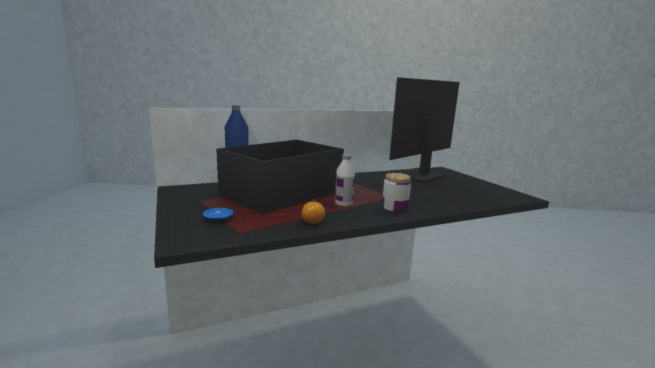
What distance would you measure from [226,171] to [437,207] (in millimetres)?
749

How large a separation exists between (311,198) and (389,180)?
0.927 ft

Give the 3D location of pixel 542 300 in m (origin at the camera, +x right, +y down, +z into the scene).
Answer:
(1.289, 0.700, 2.123)

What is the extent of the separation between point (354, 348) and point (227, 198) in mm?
970

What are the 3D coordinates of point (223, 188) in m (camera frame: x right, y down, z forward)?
(-0.366, 0.017, 1.241)

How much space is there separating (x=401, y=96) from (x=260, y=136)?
65.3cm

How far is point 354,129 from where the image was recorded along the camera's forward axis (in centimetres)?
181.8

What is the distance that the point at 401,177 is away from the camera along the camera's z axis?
116.6 cm

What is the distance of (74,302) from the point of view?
1910 mm

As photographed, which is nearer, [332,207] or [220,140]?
[332,207]

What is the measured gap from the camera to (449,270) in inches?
95.43

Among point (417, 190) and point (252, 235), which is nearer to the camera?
point (252, 235)

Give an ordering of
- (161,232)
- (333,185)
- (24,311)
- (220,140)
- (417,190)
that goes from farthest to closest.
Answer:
1. (24,311)
2. (220,140)
3. (417,190)
4. (333,185)
5. (161,232)

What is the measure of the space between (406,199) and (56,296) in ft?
6.583

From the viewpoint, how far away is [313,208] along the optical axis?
1.024m

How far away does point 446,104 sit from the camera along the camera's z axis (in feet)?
5.611

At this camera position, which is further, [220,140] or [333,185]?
[220,140]

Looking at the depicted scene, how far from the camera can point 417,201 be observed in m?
1.310

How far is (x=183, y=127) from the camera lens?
4.865 feet

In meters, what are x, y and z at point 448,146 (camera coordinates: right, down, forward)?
(0.625, -0.195, 1.827)

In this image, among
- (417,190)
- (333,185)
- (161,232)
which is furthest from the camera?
(417,190)

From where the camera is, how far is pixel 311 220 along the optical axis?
1.028 m

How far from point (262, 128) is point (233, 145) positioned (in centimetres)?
32.3
